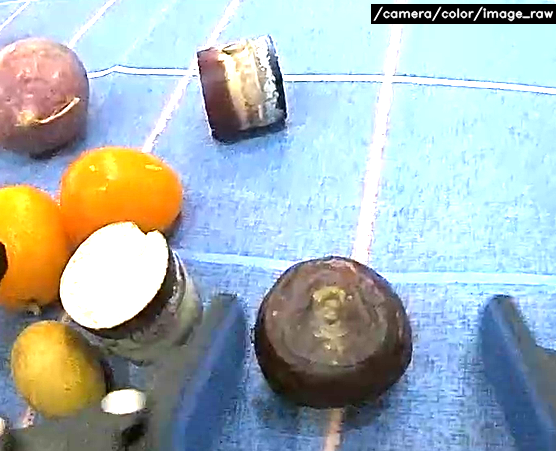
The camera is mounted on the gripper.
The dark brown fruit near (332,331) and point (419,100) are 110 mm apart.
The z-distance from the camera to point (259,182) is 171 mm.
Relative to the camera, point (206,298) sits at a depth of 146 mm.
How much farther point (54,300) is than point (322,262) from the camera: 31 mm.
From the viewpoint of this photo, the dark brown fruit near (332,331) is 112 mm away.
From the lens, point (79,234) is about 144 mm away.
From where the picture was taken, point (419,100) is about 183 mm away.
